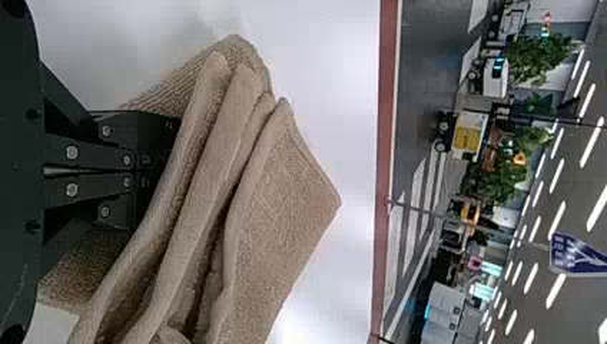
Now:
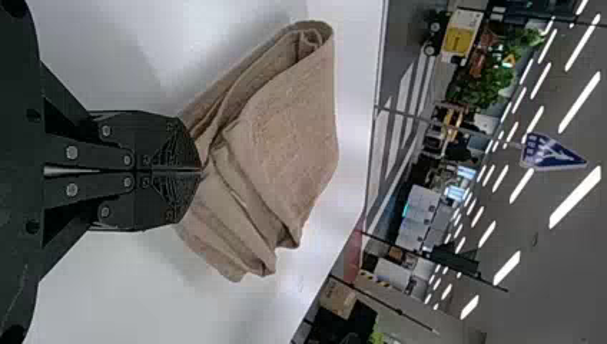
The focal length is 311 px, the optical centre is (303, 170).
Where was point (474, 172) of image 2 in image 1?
[500, 269]
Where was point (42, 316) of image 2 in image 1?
out of view
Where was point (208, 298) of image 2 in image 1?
out of view
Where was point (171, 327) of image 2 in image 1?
out of view
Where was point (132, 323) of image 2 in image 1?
out of view
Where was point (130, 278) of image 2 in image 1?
out of view
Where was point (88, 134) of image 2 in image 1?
on the gripper
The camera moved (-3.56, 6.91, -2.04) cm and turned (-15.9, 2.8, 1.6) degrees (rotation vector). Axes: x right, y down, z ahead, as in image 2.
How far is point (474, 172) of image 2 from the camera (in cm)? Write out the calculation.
Match in image 1: (500, 269)
Lens distortion: small
With the camera's turn undone = (500, 269) rotated by (15.9, -2.8, -1.6) degrees = (473, 173)
Parallax in x = 473 − 474 = -1 px, too small to triangulate
Depth by eye ≈ 849.5 cm
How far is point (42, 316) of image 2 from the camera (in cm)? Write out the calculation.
Match in image 1: out of view, so can't triangulate
Depth by eye ≈ 20.6 cm
